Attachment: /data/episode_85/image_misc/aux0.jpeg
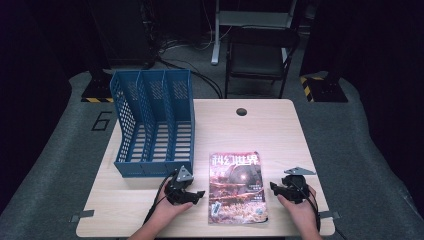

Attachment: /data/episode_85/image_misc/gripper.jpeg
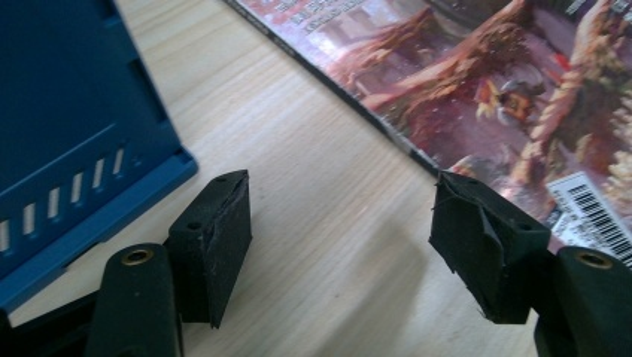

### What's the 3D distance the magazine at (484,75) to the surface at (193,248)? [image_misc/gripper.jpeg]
The distance is about 0.139 m.

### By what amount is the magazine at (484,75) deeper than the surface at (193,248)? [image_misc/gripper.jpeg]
Looks like 0.077 m.

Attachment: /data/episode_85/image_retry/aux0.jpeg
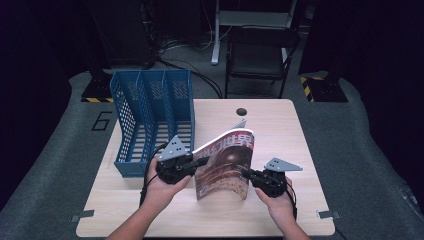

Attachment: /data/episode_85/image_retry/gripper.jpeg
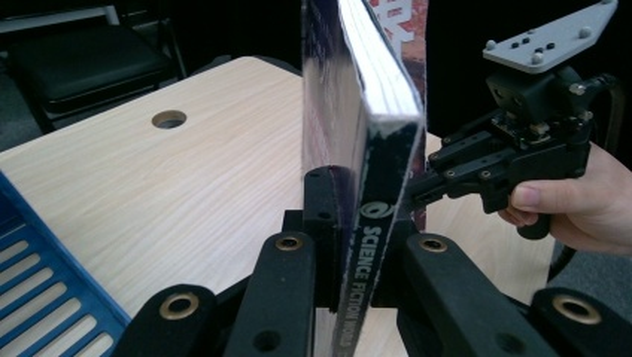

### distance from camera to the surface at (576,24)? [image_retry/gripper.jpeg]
The depth is 0.203 m.

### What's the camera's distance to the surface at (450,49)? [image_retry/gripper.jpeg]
The surface at (450,49) sits about 1.090 m away.

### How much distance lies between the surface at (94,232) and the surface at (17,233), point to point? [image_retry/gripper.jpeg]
That's roughly 0.071 m.

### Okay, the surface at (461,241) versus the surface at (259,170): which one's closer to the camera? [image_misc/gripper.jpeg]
It looks like the surface at (461,241) is nearer.

